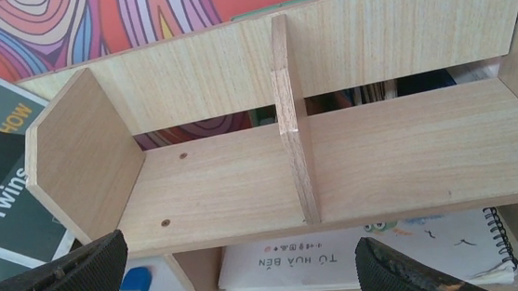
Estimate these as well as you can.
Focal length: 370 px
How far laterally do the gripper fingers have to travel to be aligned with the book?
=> 81 mm to the right or so.
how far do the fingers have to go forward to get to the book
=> Around 116 mm to go.
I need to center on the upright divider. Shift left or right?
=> I'd say right.
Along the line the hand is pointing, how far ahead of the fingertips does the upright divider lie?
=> 92 mm ahead.
